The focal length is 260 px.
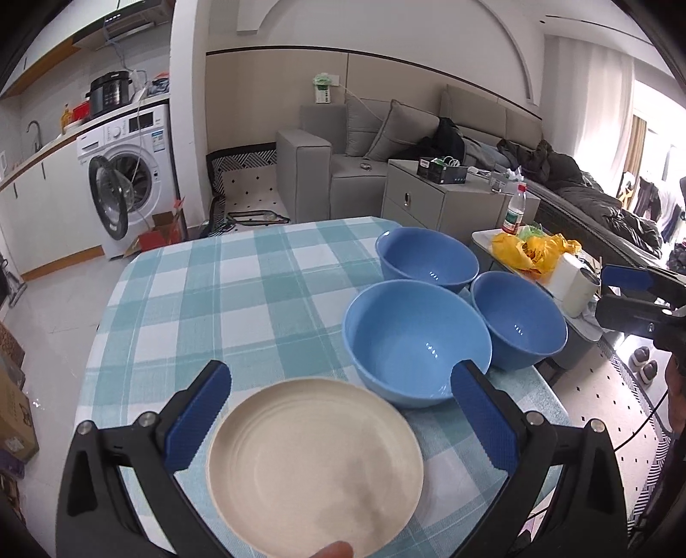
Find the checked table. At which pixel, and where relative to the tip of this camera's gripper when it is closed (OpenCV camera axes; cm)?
(223,301), offset (-19.5, -0.9, 27.4)

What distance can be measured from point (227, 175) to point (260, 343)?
1.807 meters

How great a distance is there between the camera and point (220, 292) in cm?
42.2

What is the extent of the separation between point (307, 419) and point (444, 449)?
160 millimetres

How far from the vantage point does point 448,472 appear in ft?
0.710

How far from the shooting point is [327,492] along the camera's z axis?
19.9 cm

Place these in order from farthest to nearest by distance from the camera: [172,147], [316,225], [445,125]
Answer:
[445,125], [172,147], [316,225]

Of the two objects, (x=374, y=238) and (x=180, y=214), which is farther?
(x=180, y=214)

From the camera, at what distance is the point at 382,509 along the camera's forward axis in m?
0.180

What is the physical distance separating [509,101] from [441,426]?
333.7cm

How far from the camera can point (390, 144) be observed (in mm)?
1477

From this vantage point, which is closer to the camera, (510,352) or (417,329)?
(510,352)

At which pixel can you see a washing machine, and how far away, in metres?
[129, 172], 0.988 metres

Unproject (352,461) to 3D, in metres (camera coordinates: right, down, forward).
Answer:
(0.012, 0.182, 0.227)

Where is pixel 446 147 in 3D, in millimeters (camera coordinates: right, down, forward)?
(684, -902, 1452)

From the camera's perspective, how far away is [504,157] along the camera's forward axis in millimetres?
1739

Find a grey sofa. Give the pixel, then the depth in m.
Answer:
(343, 163), 1.473 m

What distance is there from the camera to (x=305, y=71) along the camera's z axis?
142.1cm

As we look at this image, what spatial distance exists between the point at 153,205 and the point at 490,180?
5.699 ft

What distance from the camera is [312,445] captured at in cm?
23.8
